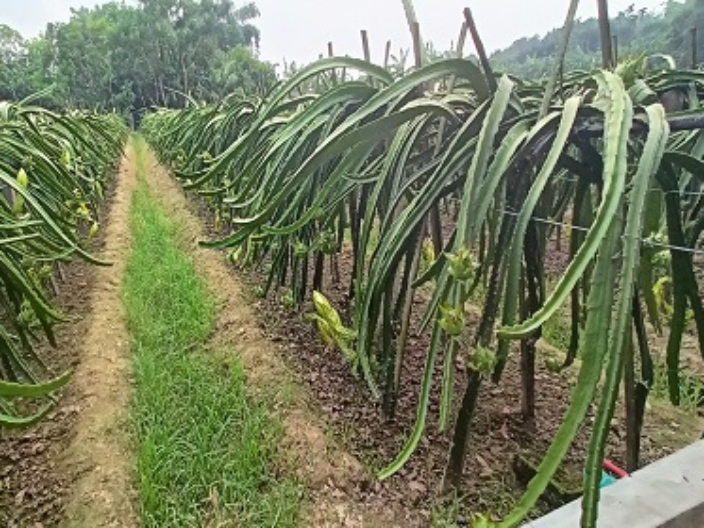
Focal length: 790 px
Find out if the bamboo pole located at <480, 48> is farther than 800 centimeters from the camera no
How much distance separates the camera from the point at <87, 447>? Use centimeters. 503.4 centimeters
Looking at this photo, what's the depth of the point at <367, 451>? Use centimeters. 461.2 centimeters
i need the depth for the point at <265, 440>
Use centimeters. 504.6 centimeters
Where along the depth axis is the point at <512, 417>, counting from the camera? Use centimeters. 483.6 centimeters
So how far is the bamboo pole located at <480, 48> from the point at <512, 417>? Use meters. 2.375 meters
